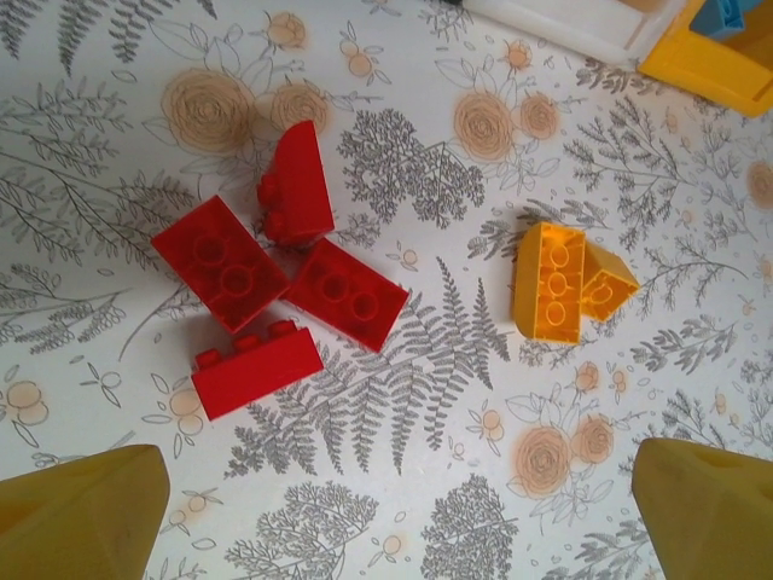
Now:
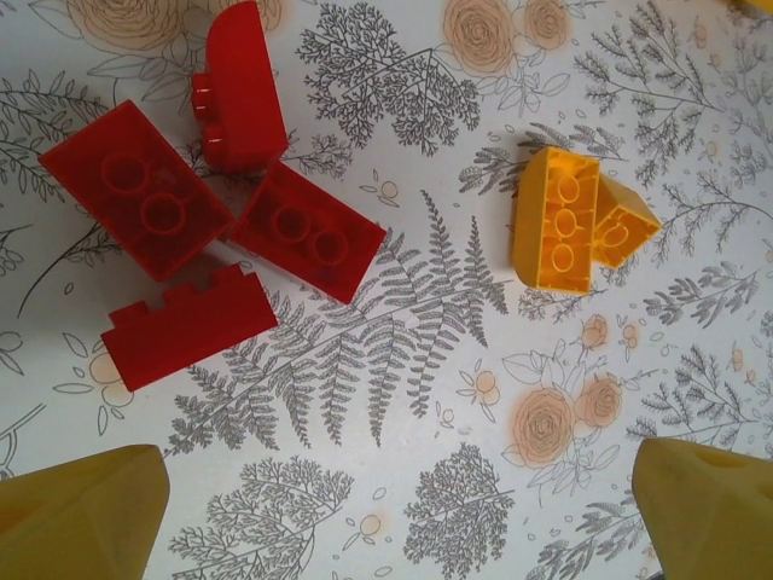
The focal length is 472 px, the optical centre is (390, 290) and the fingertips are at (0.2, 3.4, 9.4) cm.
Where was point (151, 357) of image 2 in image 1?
[224, 393]
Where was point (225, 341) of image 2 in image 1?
[281, 381]
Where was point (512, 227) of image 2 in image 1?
[512, 287]
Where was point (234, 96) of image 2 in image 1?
[294, 190]
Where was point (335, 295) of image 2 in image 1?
[367, 345]
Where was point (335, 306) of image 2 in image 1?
[364, 353]
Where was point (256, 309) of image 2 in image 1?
[307, 357]
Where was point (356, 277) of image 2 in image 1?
[385, 330]
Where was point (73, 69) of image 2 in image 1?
[169, 168]
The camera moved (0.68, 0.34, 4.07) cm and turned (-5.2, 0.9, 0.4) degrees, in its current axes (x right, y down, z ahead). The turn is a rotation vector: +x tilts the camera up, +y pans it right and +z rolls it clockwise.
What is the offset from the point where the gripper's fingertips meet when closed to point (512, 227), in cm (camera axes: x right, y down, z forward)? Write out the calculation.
Same point in image 1: (512, 287)
Lens distortion: small
Corrected for the turn = (512, 287) rotated by (5.2, -0.9, -0.4) degrees = (505, 243)
Disparity in y = 243 - 227 = 16 px
Pixels from centre = 243 - 290 = -47 px
Depth = (focal length * move down - pixels from centre * move ahead) / disparity = (472 * 0.34 - (-47) * 4.07) / 16 = (160.48 - (-191.29)) / 16 = 351.77 / 16 = 22.0 cm
Right of the camera = (x - centre x) * depth / focal length = (512 - 390) * 22.0 / 472 = 5.7 cm
Down from the camera = (y - centre y) * depth / focal length = (227 - 290) * 22.0 / 472 = -2.9 cm
Offset = (right, down, depth) - fingertips = (5.7, -2.9, 22.0) - (0.2, 3.4, 9.4) = (5.5, -6.3, 12.6) cm
Would the fingertips close on that exact spot? no
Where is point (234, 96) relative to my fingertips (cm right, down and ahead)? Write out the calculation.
Same point in image 1: (294, 190)
Lens distortion: small
Corrected for the turn = (294, 190) rotated by (5.2, -0.9, -0.4) degrees = (283, 145)
Disparity in x = 283 - 234 = 49 px
Pixels from centre = 283 - 390 = -107 px
Depth = (focal length * move right - pixels from centre * move ahead) / disparity = (472 * 0.68 - (-107) * 4.07) / 49 = (320.96 - (-435.49)) / 49 = 756.45 / 49 = 15.4 cm
Right of the camera = (x - centre x) * depth / focal length = (234 - 390) * 15.4 / 472 = -5.1 cm
Down from the camera = (y - centre y) * depth / focal length = (96 - 290) * 15.4 / 472 = -6.3 cm
Offset = (right, down, depth) - fingertips = (-5.1, -6.3, 15.4) - (0.2, 3.4, 9.4) = (-5.3, -9.7, 6.0) cm
Would the fingertips close on that exact spot? no
